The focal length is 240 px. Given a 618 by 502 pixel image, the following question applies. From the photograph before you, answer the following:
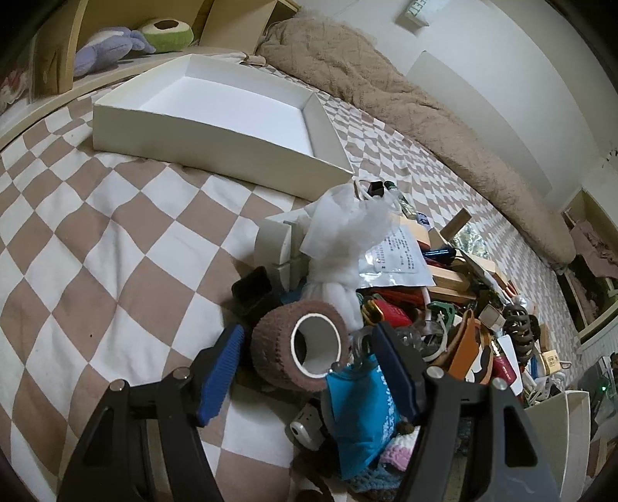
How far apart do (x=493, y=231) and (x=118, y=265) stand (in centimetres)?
81.5

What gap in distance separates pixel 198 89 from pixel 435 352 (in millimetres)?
465

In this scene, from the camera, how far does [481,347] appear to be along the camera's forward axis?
0.18 metres

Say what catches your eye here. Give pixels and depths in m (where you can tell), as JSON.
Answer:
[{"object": "beige quilt", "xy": [386, 77], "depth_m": 0.619}, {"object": "wide white box", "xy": [216, 131], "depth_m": 0.159}, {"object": "blue packet", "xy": [361, 417], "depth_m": 0.094}, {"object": "brown bandage roll", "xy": [299, 346]}]

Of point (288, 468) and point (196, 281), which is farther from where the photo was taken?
point (196, 281)

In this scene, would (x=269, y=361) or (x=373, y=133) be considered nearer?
(x=269, y=361)

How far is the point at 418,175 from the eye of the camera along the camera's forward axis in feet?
1.56

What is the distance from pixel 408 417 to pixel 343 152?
0.25 metres

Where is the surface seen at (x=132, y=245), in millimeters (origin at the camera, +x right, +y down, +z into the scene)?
(-108, -12, 118)

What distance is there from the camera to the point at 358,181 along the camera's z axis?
320mm

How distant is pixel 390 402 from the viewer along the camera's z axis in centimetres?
10.8

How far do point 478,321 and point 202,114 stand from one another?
40.9 centimetres

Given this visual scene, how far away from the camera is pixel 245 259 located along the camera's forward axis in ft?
0.52

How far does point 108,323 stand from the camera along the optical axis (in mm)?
89

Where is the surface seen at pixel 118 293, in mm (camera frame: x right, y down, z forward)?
(-103, 16, 100)

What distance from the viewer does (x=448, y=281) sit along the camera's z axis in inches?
8.05

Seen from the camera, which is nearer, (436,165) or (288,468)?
(288,468)

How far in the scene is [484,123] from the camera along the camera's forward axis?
76.7cm
